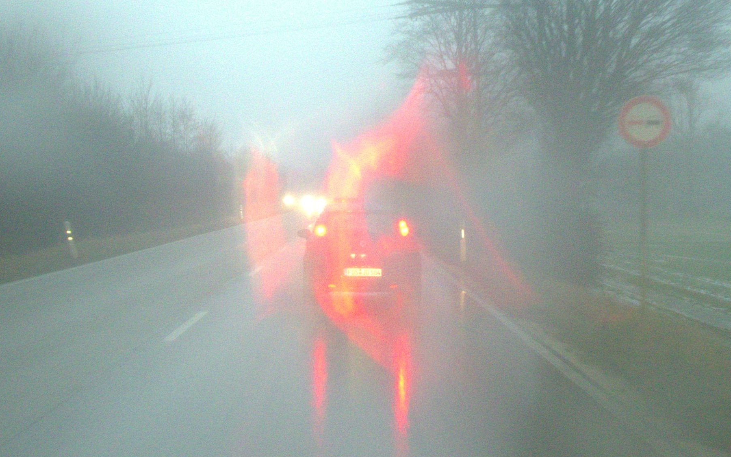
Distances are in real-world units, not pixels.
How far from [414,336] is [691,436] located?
9128 millimetres

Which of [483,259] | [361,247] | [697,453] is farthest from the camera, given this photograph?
[483,259]

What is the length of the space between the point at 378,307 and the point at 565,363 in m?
5.33

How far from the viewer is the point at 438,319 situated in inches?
712

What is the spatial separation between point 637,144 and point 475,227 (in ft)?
57.1

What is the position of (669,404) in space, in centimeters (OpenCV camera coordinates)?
(230, 132, 1051)

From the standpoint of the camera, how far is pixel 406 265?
724 inches

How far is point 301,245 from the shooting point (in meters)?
18.3

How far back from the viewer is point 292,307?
59.8 feet

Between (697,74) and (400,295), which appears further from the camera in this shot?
(400,295)

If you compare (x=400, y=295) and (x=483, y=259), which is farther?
(x=483, y=259)

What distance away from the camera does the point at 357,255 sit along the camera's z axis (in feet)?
59.9

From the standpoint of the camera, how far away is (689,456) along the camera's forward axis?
8.76 metres

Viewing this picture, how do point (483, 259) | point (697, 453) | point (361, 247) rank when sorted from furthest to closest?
point (483, 259) → point (361, 247) → point (697, 453)

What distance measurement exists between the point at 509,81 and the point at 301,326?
15.5 feet

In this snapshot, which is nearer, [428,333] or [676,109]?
[676,109]

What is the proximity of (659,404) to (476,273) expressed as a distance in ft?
72.7

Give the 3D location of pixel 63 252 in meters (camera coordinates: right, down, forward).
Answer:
(-7.01, 0.55, 32.29)

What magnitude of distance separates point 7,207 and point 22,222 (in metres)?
0.68

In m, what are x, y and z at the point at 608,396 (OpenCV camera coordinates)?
(1.99, 1.37, 11.43)

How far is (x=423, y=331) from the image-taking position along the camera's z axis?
18.3 meters

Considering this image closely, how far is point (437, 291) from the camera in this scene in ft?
59.8

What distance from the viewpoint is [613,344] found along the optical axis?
13.6 m
